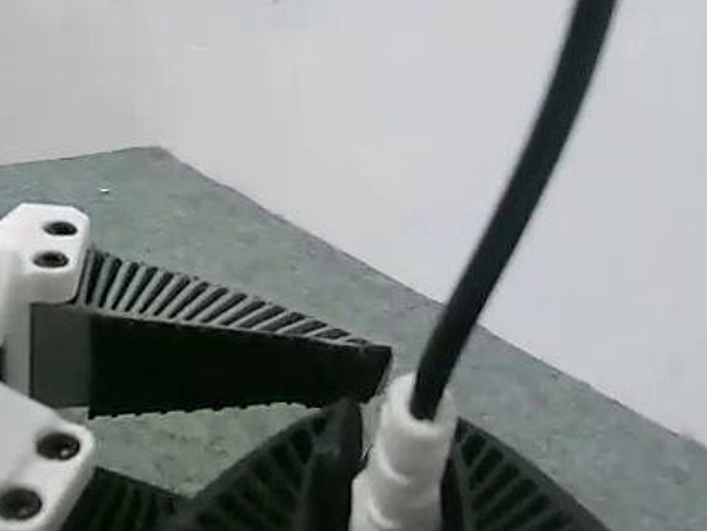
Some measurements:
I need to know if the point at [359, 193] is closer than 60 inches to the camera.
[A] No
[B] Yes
B
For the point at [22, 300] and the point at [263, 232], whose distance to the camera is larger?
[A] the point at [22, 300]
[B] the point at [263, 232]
B
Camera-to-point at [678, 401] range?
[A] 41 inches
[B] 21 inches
B
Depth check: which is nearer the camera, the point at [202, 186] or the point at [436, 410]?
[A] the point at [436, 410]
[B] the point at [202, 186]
A
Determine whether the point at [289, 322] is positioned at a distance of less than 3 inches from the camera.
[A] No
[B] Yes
A
